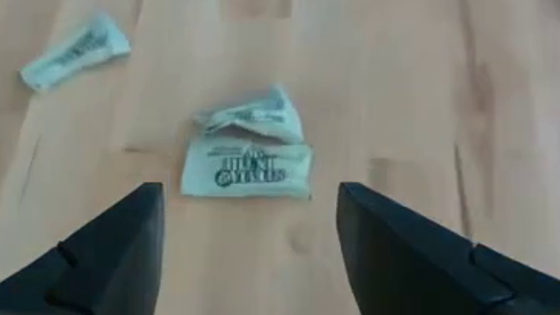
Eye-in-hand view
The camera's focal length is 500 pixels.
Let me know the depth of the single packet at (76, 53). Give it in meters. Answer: 0.258
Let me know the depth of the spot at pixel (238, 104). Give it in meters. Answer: 0.262
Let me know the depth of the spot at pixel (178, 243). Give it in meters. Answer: 0.231
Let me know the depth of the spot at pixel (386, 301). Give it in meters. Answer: 0.090
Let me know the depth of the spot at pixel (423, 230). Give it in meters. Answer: 0.087
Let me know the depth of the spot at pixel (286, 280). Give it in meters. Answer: 0.231
